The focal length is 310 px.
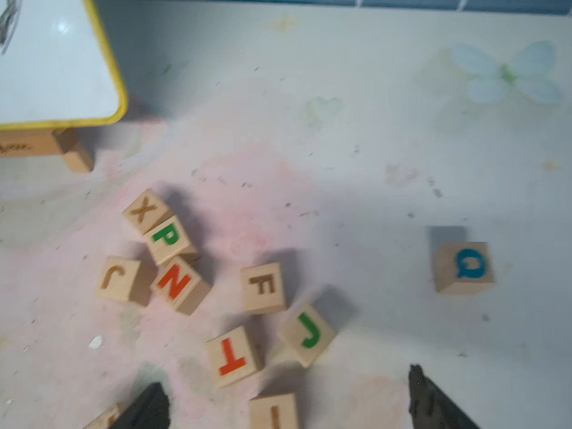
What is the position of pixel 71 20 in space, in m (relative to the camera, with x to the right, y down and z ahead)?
(-0.169, -0.143, 0.241)

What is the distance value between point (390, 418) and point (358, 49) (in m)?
0.342

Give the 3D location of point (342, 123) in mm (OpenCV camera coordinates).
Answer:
(58, -87, 318)

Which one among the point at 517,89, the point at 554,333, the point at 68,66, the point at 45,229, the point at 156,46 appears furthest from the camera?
the point at 156,46

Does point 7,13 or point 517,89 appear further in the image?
point 517,89

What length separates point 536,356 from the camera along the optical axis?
0.732ft

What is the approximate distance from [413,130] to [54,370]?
37.4cm

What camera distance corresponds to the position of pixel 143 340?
0.247 meters

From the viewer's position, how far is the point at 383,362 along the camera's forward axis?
228mm

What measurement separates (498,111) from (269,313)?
289mm

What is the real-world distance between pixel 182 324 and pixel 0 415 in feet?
0.491

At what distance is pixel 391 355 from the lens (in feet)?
0.752

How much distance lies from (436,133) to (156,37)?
35.4 centimetres

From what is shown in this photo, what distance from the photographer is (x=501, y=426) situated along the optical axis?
20.8 cm

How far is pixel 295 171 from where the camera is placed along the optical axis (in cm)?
29.9

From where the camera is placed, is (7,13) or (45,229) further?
(45,229)

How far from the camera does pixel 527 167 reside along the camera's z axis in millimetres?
284

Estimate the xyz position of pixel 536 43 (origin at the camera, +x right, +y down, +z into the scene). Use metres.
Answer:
(0.272, -0.174, 0.341)

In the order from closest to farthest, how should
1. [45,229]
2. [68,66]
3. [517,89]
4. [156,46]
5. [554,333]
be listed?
[554,333] → [68,66] → [45,229] → [517,89] → [156,46]

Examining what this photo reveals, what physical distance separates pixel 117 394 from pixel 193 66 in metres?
0.324

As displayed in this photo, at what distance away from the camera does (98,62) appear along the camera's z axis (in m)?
0.255

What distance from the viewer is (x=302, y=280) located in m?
0.257
